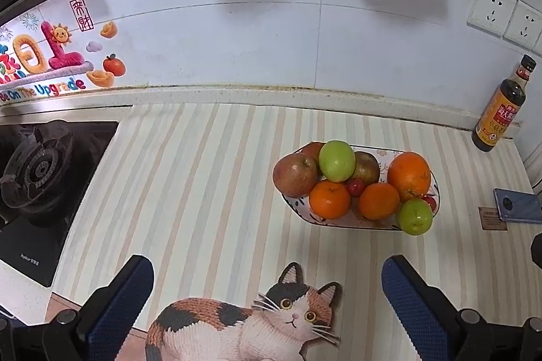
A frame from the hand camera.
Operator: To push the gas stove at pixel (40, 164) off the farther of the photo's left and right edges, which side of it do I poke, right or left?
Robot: left
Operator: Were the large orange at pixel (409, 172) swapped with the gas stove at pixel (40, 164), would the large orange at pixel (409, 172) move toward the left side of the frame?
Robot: yes
